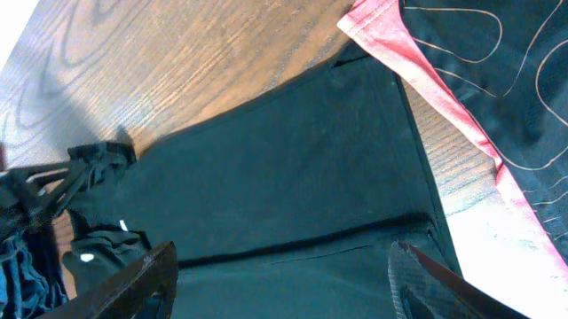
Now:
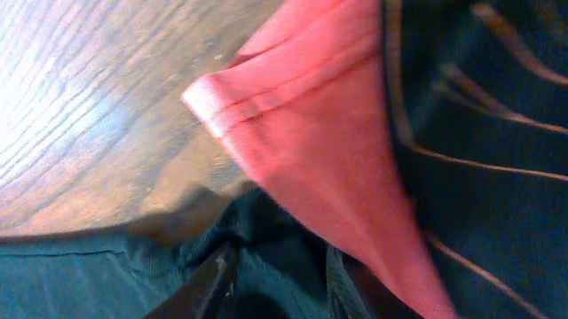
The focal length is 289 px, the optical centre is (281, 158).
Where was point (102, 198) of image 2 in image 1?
[253, 82]
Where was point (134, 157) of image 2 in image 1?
[273, 55]
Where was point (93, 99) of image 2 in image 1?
[245, 33]
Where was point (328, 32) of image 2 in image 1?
out of view
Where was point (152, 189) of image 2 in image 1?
[284, 68]
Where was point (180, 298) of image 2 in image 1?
on the gripper
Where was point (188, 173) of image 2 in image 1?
[304, 54]
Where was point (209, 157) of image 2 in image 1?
[315, 43]
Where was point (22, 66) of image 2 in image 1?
[193, 26]
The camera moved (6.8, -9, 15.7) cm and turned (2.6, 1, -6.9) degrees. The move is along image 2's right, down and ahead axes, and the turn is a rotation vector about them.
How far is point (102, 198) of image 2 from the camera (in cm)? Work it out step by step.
In image 1: (253, 82)
Lens distortion: small
Without the rotation = (253, 82) rotated by (-2.6, -1, 6.9) degrees = (257, 93)
Parallax in x = 257 - 102 = 155 px
Pixels from centre = 257 - 281 = -24 px
Depth = (focal length * move right - pixels from centre * move ahead) / parallax = (289 * 6.8 - (-24) * 15.7) / 155 = (1965.2 - (-376.8)) / 155 = 2342 / 155 = 15.1 cm
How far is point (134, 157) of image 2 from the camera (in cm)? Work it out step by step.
In image 1: (273, 55)
Lens distortion: small
Without the rotation = (273, 55) rotated by (-2.6, -1, 6.9) degrees = (280, 69)
Parallax in x = 280 - 134 = 146 px
Pixels from centre = 280 - 281 = -1 px
Depth = (focal length * move right - pixels from centre * move ahead) / parallax = (289 * 6.8 - (-1) * 15.7) / 146 = (1965.2 - (-15.7)) / 146 = 1980.9 / 146 = 13.6 cm
